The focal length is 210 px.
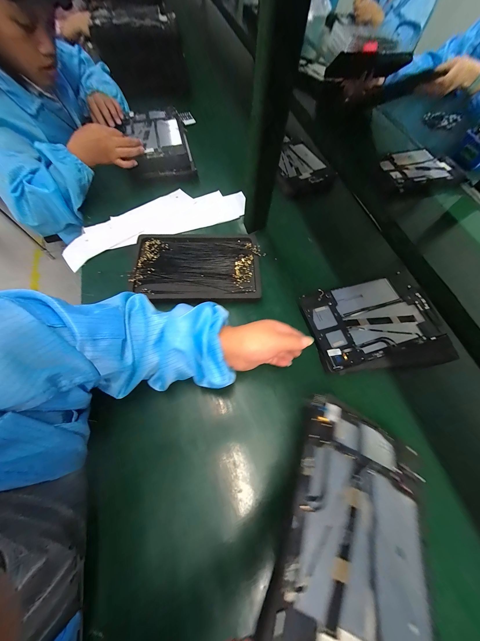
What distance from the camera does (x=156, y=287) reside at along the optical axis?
1.345 feet

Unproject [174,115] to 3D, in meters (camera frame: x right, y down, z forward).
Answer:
(-0.189, -0.589, 0.613)

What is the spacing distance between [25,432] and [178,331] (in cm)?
14.6

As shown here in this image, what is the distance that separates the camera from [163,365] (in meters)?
0.26

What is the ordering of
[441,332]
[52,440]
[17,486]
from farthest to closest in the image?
[441,332] → [52,440] → [17,486]

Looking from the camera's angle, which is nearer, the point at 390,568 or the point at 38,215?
the point at 390,568

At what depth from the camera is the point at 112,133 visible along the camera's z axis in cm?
44.7

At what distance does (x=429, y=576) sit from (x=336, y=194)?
0.77m

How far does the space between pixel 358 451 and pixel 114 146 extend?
2.342 ft

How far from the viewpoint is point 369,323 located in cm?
40.2

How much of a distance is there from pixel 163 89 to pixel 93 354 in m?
1.27

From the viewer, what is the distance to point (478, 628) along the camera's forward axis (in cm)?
26.8

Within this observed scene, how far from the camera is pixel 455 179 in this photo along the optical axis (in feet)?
2.00

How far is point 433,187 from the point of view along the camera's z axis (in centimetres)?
61.4

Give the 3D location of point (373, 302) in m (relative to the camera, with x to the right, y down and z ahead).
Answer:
(0.261, -0.034, 0.417)

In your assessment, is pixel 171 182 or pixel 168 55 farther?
pixel 168 55

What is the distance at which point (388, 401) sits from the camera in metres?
0.43

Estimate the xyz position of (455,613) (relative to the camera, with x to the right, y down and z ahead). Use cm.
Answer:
(28.5, 38.6, 28.2)

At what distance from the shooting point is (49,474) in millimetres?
195

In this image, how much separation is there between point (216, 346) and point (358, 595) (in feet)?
0.88

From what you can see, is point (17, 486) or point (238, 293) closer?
point (17, 486)

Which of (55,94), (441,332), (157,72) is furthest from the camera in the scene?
(157,72)

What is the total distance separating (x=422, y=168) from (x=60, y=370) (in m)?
0.94
